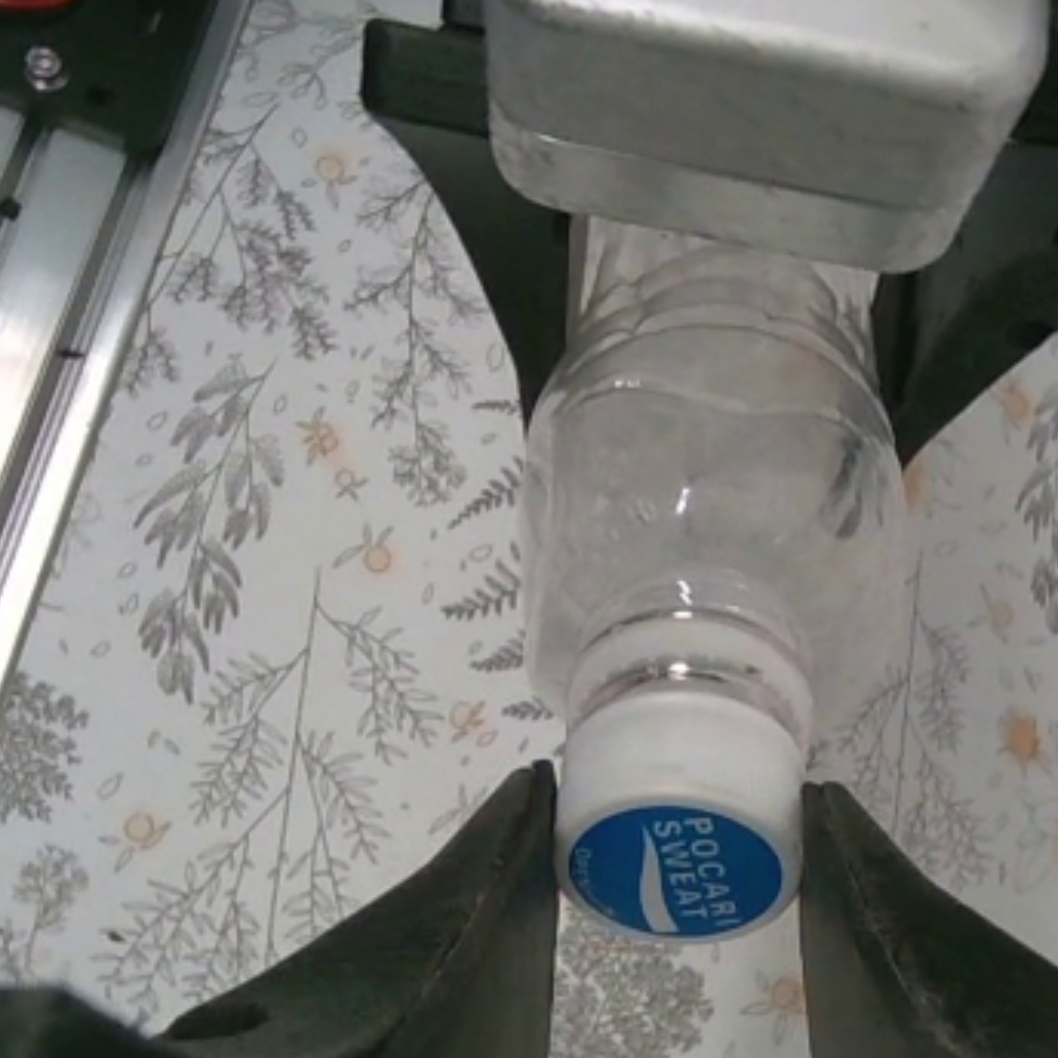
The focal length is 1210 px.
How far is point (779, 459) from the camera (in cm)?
16.6
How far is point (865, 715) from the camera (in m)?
0.440
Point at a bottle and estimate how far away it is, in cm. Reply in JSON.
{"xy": [715, 481], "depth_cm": 16.3}
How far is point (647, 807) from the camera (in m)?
0.131
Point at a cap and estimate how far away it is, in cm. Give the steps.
Position in the image: (681, 779)
Endpoints: (557, 809), (800, 817)
Apparent size = sqrt((800 - 557)^2 + (817 - 809)^2) = 243 px
Real size ≈ 2.7 cm
Distance = focal length * real size / apparent size = 1210 * 2.7 / 243 = 13.4 cm
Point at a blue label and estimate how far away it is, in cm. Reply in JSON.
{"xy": [668, 871], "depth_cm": 11.0}
